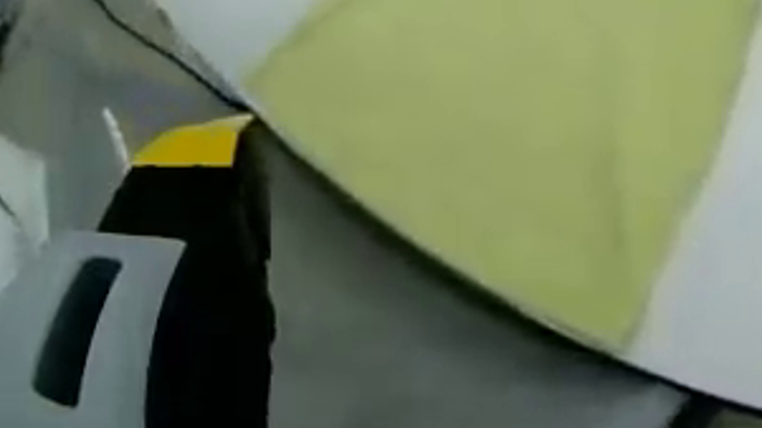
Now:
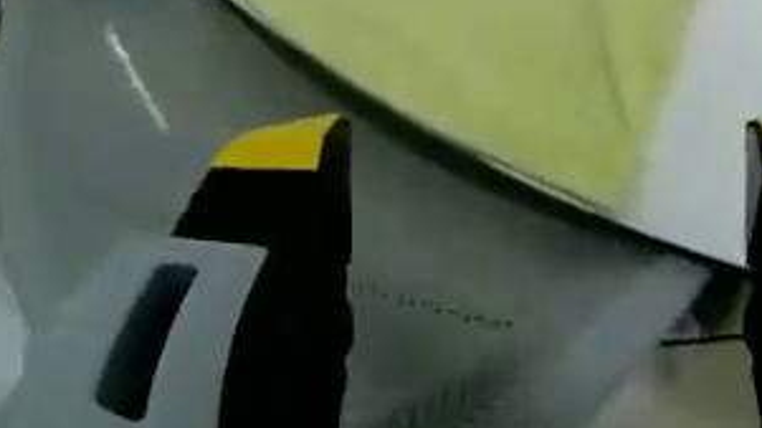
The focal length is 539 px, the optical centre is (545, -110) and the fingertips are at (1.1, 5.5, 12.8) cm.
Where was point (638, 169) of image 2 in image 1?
[639, 319]
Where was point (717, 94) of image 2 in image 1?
[707, 267]
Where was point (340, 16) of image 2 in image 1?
[385, 172]
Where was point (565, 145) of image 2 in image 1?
[580, 298]
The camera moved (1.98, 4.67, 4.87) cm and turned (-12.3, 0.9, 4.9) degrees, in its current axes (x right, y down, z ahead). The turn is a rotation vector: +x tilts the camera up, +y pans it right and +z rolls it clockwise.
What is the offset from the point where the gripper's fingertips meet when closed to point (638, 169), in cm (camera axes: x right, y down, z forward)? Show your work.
Same point in image 1: (639, 319)
Lens distortion: too large to triangulate
Estimated depth ≈ 16.9 cm
Right of the camera ≈ 3.3 cm
Down from the camera ≈ 9.8 cm
Offset = (right, down, depth) - fingertips = (3.3, 9.8, 16.9) - (1.1, 5.5, 12.8) = (2.2, 4.3, 4.1) cm
If I closed now, would that point be between the fingertips? no
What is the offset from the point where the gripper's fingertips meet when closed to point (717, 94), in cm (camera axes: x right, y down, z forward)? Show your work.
Same point in image 1: (707, 267)
Lens distortion: too large to triangulate
Estimated depth ≈ 17.3 cm
Right of the camera ≈ 6.1 cm
Down from the camera ≈ 7.2 cm
Offset = (right, down, depth) - fingertips = (6.1, 7.2, 17.3) - (1.1, 5.5, 12.8) = (5.0, 1.7, 4.5) cm
If I closed now, would that point be between the fingertips? no
